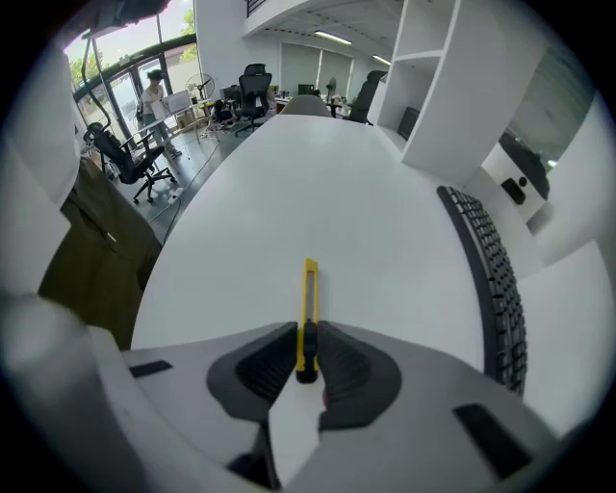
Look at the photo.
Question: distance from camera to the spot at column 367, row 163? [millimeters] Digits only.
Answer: 246

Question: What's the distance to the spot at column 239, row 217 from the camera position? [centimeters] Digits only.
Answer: 16.0

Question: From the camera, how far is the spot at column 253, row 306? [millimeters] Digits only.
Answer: 114

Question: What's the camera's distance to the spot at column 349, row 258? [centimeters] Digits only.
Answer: 14.2

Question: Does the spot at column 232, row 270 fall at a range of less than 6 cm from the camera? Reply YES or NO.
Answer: NO

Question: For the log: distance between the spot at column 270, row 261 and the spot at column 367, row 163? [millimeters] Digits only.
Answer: 256

